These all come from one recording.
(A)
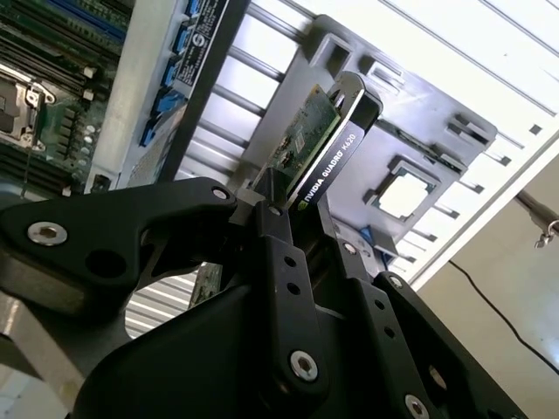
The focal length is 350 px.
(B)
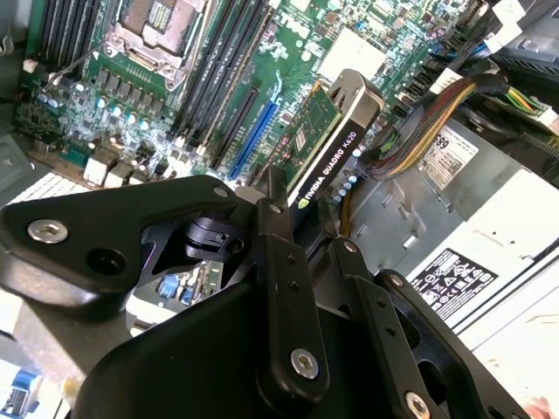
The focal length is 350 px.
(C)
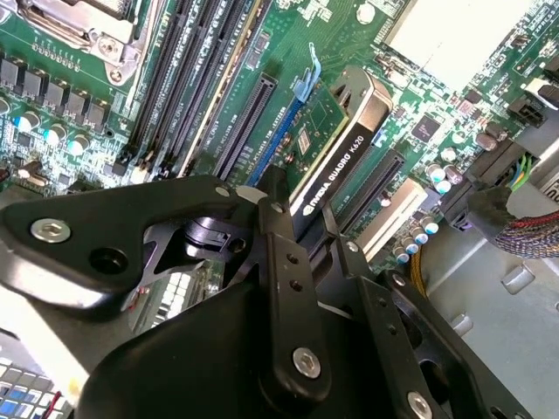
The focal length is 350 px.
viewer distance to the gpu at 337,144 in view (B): 13 cm
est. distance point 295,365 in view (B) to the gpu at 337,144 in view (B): 9 cm
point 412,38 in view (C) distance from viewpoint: 16 cm
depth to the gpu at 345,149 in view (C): 12 cm
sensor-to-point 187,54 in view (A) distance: 31 cm
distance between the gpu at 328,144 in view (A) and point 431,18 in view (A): 26 cm
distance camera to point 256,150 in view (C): 19 cm
